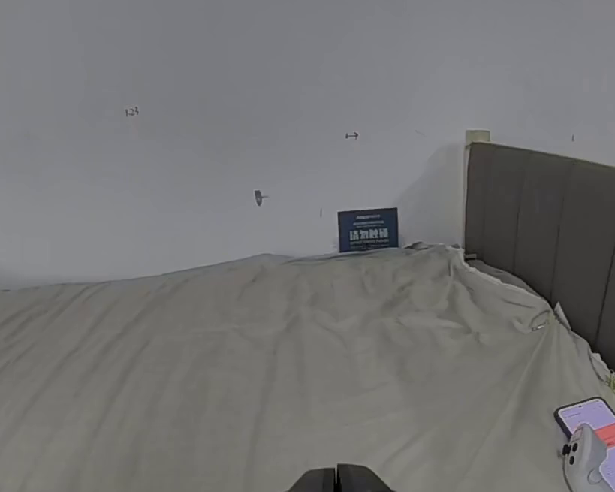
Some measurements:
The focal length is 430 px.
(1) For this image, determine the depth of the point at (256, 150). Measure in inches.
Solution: 46.4 inches.
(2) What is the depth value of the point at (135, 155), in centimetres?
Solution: 115.7 centimetres.
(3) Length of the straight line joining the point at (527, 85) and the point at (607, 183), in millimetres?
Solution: 768 millimetres.
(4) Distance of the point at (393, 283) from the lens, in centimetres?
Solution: 94.1 centimetres.
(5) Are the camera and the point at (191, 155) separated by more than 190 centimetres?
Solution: No.
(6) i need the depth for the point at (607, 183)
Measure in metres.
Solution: 0.539 metres.
